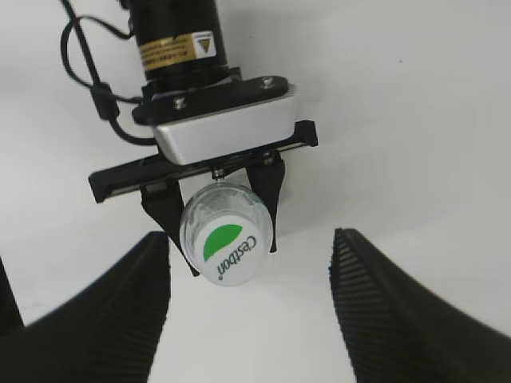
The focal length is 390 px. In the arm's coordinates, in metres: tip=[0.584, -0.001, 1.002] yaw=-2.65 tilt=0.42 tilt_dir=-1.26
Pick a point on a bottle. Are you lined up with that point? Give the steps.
Bottle: at (226, 221)
Going straight down, the gripper lands at: (242, 233)
Offset right in the picture: about -0.007 m
Offset up in the picture: about 0.006 m
Picture right, in the arm's axes = (cos(yaw), sin(yaw)) = (cos(-2.65), sin(-2.65)) = (-0.882, -0.472)
Picture up, in the arm's axes = (-sin(yaw), cos(yaw)) = (0.472, -0.882)
Move = offset right * picture right + offset up * picture up = -0.007 * (-0.882, -0.472) + 0.006 * (0.472, -0.882) = (0.009, -0.002) m
Target = tip + move = (0.584, -0.001) + (0.009, -0.002) = (0.593, -0.003) m
Distance to move = sqrt(0.009^2 + (-0.002)^2) = 0.009 m
Lined up (within 0.02 m)? 0.009 < 0.02, so yes
